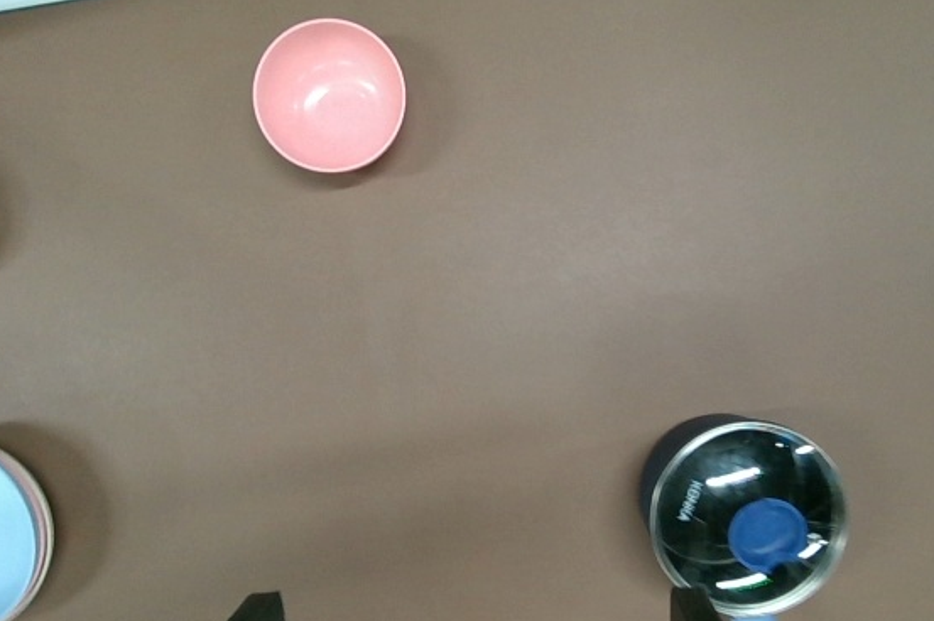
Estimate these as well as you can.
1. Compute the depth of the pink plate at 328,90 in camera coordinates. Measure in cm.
62.0 cm
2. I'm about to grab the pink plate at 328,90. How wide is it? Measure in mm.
136 mm
